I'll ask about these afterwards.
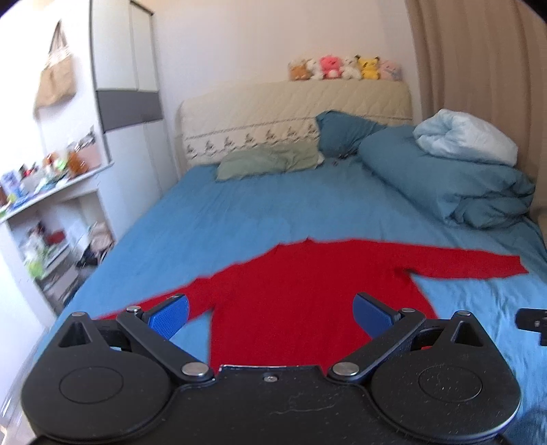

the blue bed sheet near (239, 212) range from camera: 100.9 cm
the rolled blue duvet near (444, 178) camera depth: 66.3 cm
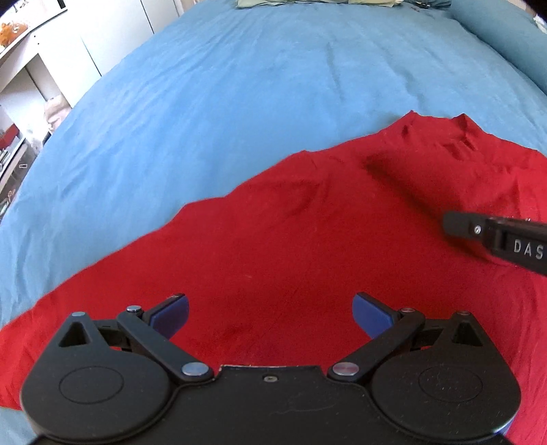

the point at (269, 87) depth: 29.8 cm
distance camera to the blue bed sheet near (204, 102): 29.9 cm
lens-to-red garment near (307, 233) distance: 18.5 cm
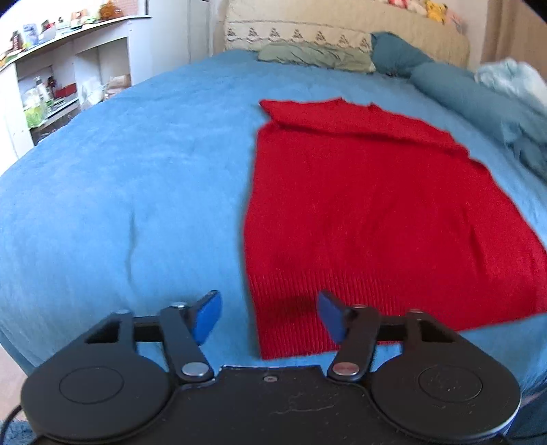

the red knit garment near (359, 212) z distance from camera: 24.7 cm
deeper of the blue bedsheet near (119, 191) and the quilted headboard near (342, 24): the quilted headboard
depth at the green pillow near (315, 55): 111.1 cm
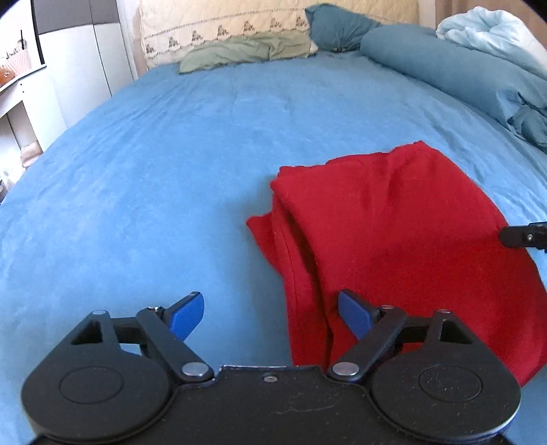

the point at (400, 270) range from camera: 15.3 cm
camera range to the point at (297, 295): 15.2 cm
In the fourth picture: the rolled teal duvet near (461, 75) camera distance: 41.2 cm
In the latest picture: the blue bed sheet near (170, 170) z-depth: 29.1 cm
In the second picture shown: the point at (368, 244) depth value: 17.3 cm
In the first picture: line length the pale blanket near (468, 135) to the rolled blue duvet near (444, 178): 19.1 cm
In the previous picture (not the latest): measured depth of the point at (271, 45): 113.1 cm
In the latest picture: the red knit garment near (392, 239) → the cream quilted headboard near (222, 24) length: 159.4 cm
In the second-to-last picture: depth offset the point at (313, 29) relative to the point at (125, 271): 109.2 cm
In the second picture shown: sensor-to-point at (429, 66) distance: 31.0 cm
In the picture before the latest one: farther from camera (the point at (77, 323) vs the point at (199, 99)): the point at (199, 99)
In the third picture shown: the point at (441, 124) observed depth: 56.2 cm
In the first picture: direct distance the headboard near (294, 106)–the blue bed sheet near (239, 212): 113.1 cm
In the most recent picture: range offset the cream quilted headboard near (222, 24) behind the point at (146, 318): 99.9 cm
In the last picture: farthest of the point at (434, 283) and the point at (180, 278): the point at (180, 278)
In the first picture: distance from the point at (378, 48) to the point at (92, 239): 246.2 cm
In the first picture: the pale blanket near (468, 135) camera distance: 60.4 cm
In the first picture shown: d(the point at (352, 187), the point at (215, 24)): 178.7 cm
